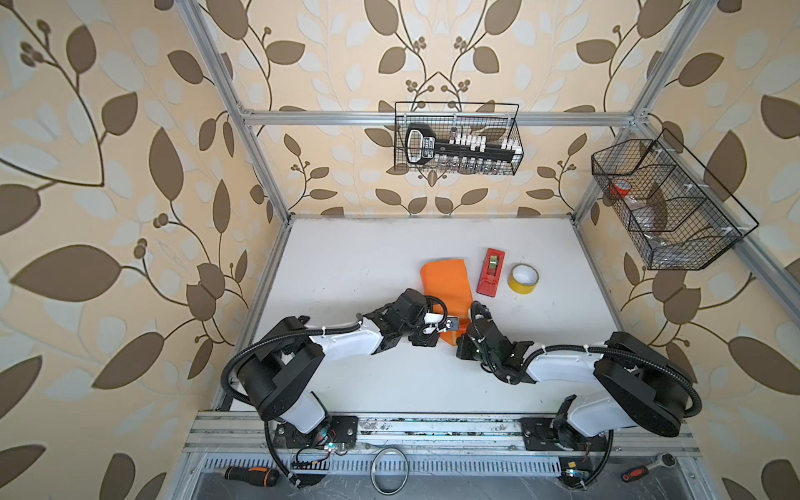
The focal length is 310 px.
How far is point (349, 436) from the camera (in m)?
0.746
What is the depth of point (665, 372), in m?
0.423
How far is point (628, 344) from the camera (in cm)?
48.0
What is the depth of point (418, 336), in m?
0.756
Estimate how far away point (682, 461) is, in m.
0.722
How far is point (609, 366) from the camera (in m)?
0.461
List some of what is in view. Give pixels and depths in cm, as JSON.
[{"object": "red capped item in basket", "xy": [619, 186], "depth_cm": 89.1}, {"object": "metal ring", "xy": [383, 449], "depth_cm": 69.1}, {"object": "red handled ratchet wrench", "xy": [667, 461], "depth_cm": 70.6}]
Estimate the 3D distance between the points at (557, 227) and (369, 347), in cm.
93.1
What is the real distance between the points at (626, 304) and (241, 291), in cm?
124.1
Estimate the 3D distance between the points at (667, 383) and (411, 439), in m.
0.553
